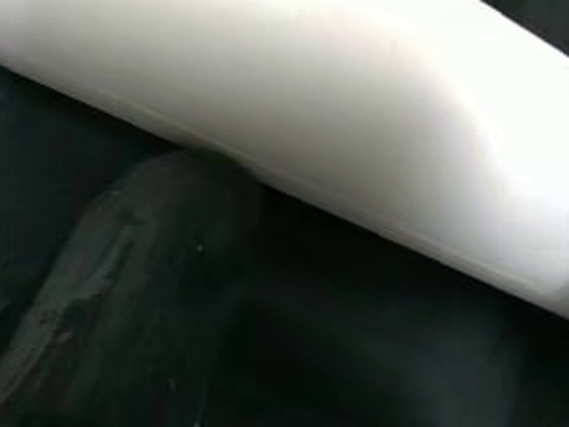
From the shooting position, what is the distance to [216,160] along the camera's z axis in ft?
0.28

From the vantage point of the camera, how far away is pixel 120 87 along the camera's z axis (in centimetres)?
8.9

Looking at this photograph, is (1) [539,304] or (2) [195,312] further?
(1) [539,304]

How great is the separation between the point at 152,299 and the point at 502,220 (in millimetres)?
51

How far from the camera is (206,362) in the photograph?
3.16 inches

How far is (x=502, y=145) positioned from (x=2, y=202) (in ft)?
0.20

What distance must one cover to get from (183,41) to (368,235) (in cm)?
3.7

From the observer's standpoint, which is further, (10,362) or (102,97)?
(102,97)

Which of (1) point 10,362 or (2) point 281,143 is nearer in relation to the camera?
(1) point 10,362

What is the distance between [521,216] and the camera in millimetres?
100

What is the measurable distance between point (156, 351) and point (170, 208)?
14 mm

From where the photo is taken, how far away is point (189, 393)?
0.251 feet

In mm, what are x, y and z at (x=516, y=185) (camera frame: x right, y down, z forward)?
(30, -4, 97)

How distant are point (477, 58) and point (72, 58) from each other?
1.86 inches

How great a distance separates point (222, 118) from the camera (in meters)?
0.09

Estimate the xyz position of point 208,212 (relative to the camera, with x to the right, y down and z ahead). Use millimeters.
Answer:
(-7, 0, 80)

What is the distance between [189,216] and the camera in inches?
3.05

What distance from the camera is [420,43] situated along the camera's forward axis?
0.09 metres

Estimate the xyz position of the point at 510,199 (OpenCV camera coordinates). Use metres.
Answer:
(0.029, -0.002, 0.098)

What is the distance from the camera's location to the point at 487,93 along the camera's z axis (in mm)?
93
